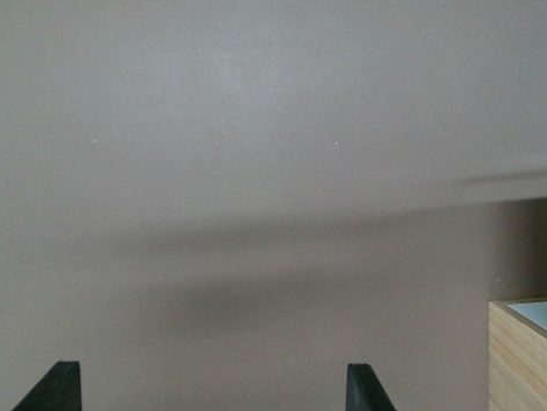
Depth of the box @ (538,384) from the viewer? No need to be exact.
19 inches
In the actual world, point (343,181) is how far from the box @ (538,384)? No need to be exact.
11 inches
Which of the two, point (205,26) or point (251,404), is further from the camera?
point (251,404)
